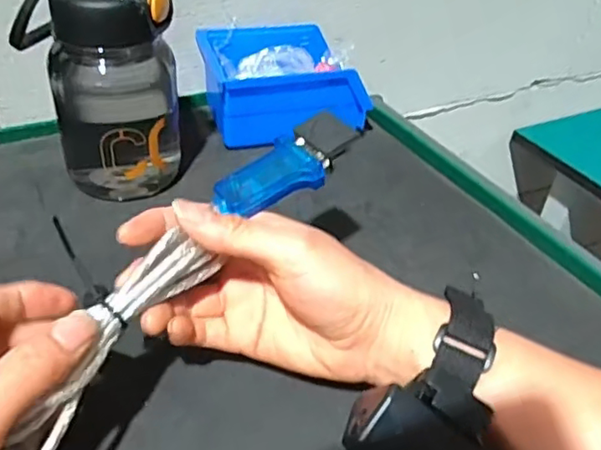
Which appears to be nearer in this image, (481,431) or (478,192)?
(481,431)

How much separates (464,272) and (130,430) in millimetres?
243

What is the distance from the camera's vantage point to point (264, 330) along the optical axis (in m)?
0.32

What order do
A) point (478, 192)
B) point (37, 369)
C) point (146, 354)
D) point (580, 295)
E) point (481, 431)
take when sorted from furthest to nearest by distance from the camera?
point (478, 192)
point (580, 295)
point (146, 354)
point (481, 431)
point (37, 369)

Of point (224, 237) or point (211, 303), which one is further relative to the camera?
point (211, 303)

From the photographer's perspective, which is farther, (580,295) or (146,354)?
(580,295)

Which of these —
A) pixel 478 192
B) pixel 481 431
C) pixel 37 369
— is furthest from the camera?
pixel 478 192

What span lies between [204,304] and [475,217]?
24.5 centimetres

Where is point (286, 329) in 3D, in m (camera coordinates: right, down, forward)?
(-0.007, 0.055, 0.316)

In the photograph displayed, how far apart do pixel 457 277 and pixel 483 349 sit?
0.14 metres

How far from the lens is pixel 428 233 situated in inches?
17.88

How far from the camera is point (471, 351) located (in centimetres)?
28.4

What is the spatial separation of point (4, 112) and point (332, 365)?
0.38 m

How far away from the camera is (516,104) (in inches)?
35.86

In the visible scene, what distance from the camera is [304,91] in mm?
522

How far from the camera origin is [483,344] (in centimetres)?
28.4

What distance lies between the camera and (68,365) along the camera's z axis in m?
0.24

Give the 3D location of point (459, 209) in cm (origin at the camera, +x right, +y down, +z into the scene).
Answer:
(12.5, -1.2, 48.0)

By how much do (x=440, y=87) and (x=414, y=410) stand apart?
63.0cm

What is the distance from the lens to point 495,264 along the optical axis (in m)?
0.43

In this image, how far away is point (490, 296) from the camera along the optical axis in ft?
1.37

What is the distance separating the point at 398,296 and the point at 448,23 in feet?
1.88

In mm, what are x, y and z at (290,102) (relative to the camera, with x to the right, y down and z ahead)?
(-8, -105, 524)
